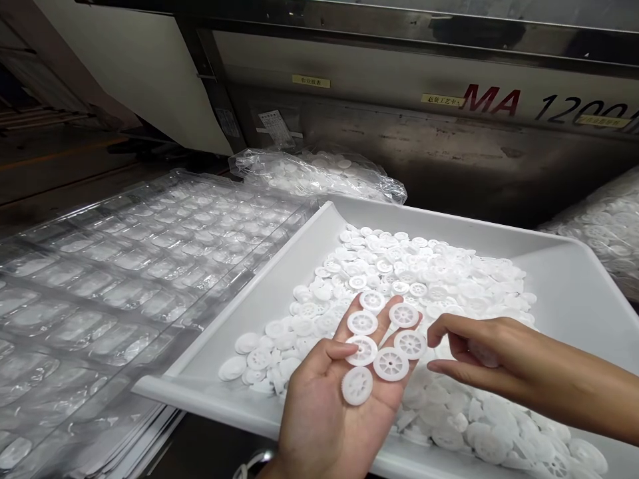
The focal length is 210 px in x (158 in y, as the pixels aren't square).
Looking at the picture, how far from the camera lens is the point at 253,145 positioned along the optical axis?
0.577 metres

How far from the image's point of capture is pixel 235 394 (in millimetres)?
248

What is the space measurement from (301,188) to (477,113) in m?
0.371

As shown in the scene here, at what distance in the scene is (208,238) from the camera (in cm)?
38.6

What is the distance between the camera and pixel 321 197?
0.435m

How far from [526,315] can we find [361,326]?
0.299 m

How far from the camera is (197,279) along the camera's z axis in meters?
0.330

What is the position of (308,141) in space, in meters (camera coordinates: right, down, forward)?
(-0.022, -0.303, 0.510)

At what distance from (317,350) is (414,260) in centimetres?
25.8

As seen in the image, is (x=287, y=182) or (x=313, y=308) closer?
(x=313, y=308)

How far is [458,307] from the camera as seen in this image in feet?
0.894

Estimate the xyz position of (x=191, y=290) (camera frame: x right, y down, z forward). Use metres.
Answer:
(-0.163, 0.089, 0.321)

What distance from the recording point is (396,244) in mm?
402

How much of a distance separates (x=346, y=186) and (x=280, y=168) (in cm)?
14.9

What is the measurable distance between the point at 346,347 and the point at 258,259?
0.750 feet

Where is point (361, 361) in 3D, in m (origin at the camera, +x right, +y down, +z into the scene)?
(0.033, 0.125, 0.163)

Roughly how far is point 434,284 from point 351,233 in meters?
0.204

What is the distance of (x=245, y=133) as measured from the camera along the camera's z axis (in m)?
0.561

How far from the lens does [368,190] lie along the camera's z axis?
1.339ft

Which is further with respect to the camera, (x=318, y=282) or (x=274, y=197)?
(x=274, y=197)
